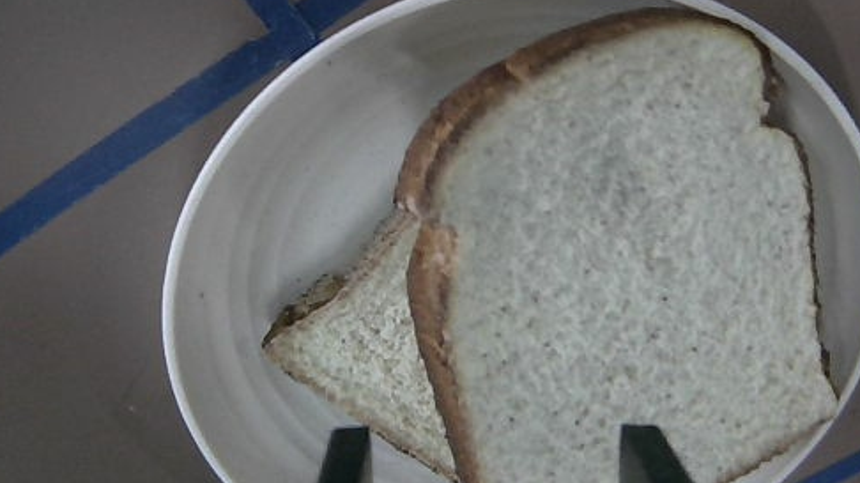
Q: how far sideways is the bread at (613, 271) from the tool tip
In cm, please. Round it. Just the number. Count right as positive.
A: +3
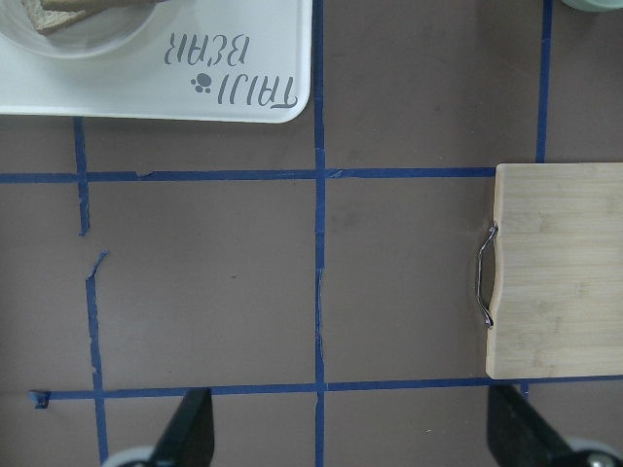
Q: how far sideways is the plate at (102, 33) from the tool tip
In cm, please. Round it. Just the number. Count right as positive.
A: -22
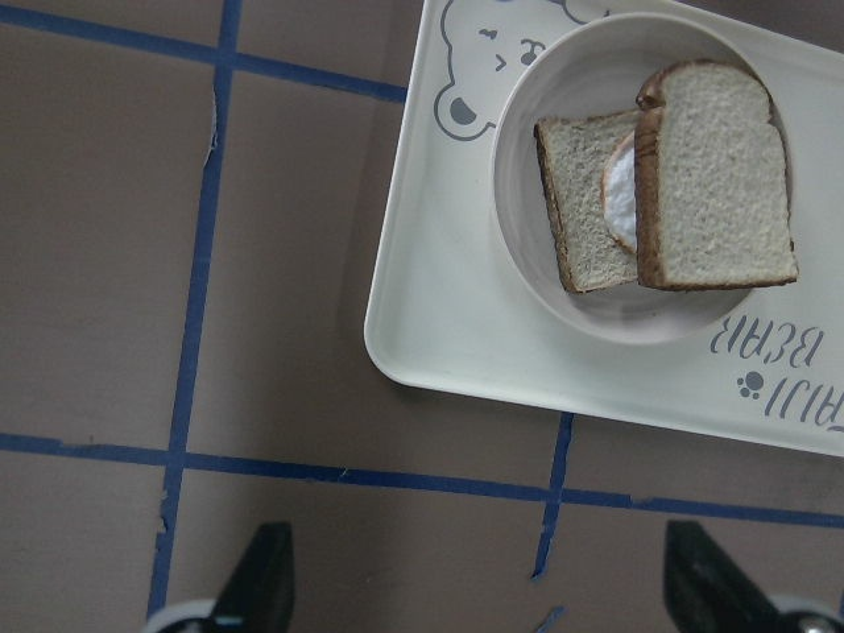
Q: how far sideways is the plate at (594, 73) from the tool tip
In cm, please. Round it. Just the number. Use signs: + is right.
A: +9
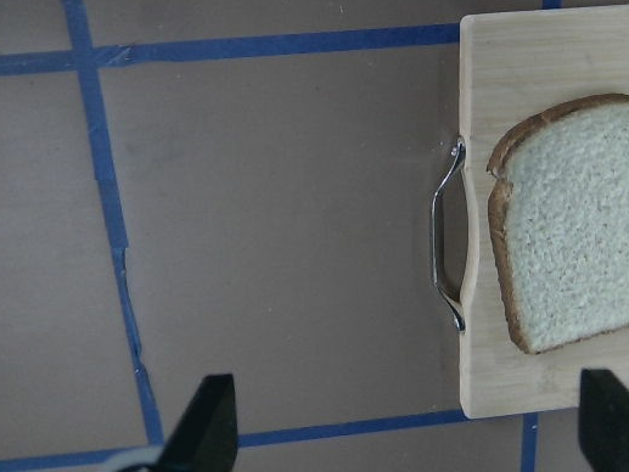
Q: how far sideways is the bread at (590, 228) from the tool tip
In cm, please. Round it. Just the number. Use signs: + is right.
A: +11
